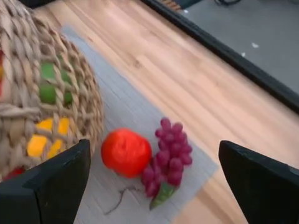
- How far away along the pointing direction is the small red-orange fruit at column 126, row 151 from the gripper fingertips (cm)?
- Approximately 14.7 cm.
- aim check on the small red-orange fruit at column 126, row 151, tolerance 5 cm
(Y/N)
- N.
